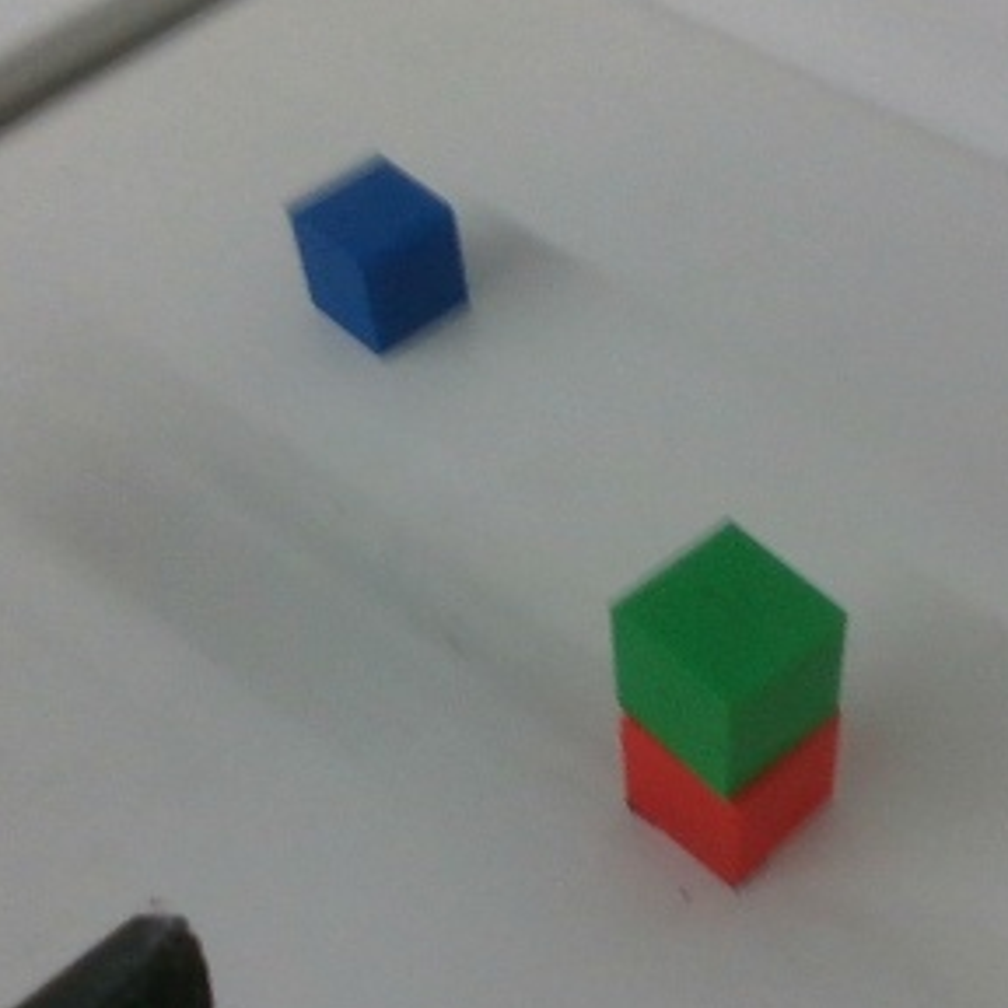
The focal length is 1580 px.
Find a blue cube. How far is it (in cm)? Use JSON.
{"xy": [379, 246], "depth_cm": 63.1}
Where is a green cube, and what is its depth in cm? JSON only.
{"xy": [722, 631], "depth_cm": 45.4}
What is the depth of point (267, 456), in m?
0.637
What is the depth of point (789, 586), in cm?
46.2
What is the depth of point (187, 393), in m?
0.659
